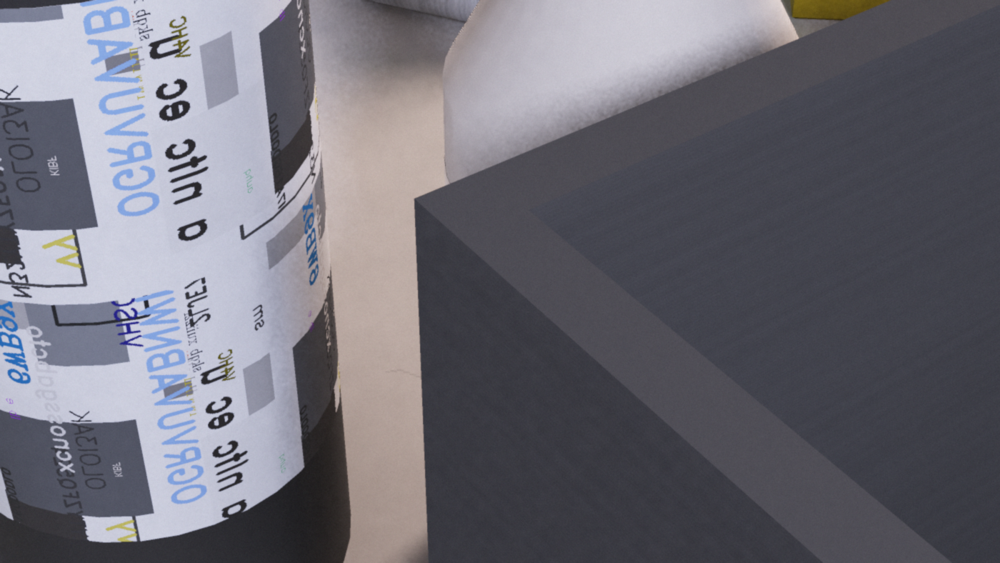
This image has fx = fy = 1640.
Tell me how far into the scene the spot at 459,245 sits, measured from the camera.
15.6cm.
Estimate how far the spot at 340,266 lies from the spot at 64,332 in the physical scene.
16.0cm.
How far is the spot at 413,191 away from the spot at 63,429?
18.1cm.
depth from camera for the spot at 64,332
26.5cm.
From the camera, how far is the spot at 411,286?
41.5cm.
